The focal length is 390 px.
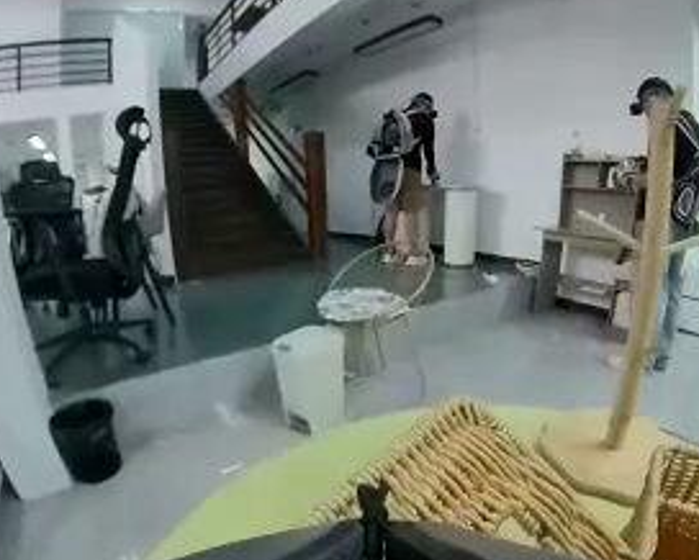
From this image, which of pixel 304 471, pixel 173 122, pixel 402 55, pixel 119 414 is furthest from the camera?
pixel 173 122

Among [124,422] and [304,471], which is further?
[124,422]

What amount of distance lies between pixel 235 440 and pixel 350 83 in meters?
4.47

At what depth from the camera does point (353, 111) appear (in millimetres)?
4722

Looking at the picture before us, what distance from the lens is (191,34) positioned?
21.155 feet

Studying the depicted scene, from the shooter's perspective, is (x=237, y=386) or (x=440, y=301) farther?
(x=440, y=301)

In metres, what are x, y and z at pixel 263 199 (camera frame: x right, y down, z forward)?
(-0.956, -0.910, 4.305)

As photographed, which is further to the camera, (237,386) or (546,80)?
(546,80)

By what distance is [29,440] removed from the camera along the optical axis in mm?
1088

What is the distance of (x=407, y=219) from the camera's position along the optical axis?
354.8 centimetres

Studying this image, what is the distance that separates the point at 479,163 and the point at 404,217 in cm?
87.8

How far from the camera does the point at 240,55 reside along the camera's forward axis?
14.517ft

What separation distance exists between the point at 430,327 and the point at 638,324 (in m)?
2.10

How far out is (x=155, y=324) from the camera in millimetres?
2064

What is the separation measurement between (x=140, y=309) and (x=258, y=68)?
3.44 m

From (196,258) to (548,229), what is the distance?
292.4 centimetres

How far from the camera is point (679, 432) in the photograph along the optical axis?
1327 mm

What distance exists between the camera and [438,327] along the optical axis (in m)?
2.42

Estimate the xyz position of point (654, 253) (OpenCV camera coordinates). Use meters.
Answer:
(0.262, -0.030, 0.284)

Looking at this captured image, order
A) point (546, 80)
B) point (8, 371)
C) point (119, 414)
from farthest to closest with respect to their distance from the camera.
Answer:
point (546, 80), point (119, 414), point (8, 371)

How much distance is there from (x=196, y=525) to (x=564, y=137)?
3.45 metres

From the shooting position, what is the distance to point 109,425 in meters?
1.26

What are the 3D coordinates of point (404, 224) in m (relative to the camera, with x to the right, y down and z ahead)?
(0.504, -0.515, 3.561)
